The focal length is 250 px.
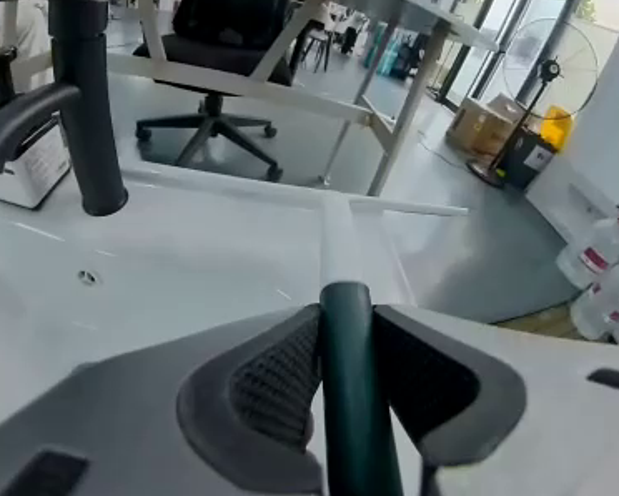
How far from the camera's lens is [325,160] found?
1.241 metres

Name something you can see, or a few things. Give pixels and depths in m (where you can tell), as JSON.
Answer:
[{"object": "blade", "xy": [388, 205]}, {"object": "dark green handle", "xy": [350, 415], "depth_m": 0.087}]

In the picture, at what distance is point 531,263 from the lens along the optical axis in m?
1.164

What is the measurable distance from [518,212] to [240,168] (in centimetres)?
197.4

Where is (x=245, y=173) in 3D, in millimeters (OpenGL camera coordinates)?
(-272, 299, -1006)

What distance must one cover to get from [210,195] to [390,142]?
1.583 ft

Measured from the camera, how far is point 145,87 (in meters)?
1.241

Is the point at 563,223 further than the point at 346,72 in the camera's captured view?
No

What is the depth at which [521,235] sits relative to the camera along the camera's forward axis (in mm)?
1330

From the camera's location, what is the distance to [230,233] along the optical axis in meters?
0.234

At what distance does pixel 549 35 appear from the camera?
140.6cm

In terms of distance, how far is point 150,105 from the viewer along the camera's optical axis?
1137 millimetres

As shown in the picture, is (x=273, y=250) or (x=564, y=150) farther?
(x=564, y=150)

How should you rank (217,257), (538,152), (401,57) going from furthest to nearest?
(401,57) → (538,152) → (217,257)

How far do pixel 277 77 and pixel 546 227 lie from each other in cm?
223.2

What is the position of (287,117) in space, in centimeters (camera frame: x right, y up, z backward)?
(-16.1, 82.3, -145.9)

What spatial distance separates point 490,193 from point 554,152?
2.899 feet

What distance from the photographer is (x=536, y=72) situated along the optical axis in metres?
1.720
